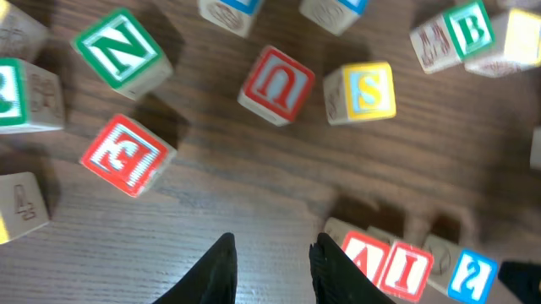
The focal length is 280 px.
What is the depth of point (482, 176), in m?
0.205
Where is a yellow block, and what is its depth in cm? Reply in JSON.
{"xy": [370, 104], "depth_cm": 15.3}
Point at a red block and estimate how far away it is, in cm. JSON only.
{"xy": [402, 283], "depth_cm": 16.0}
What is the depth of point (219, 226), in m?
0.168
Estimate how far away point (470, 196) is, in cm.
20.3
